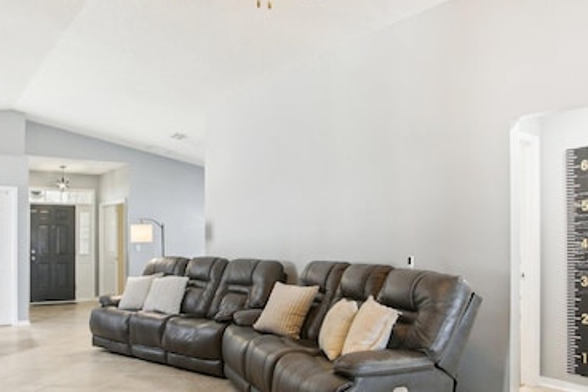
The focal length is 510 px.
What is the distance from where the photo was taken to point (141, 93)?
6.21m

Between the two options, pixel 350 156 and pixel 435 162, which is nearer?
pixel 435 162

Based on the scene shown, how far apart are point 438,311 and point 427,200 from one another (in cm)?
109

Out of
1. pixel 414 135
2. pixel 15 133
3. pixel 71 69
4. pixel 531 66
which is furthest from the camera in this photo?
pixel 15 133

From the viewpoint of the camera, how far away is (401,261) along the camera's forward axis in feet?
12.5

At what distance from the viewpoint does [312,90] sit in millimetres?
4888

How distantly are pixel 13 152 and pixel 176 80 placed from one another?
3.35 metres

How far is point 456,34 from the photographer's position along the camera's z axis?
3619 mm

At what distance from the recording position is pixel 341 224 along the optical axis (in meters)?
4.44

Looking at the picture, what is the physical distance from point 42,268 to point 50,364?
5.61m

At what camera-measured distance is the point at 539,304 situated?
4083mm

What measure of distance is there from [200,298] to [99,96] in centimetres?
312

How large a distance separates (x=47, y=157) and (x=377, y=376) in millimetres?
7398

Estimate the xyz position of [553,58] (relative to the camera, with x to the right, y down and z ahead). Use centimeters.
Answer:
(151, -79, 309)

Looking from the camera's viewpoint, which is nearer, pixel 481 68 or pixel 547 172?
pixel 481 68

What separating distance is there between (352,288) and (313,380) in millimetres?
1136

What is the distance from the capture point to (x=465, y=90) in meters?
3.53

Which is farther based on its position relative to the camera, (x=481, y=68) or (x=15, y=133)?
(x=15, y=133)

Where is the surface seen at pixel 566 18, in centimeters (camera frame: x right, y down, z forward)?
(155, -100, 304)

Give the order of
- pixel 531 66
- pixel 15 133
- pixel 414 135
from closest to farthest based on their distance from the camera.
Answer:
pixel 531 66 → pixel 414 135 → pixel 15 133

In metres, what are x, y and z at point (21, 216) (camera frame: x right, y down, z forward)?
(-3.96, 0.32, 7.39)

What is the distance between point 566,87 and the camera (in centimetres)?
301

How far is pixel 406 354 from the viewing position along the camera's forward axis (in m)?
2.62
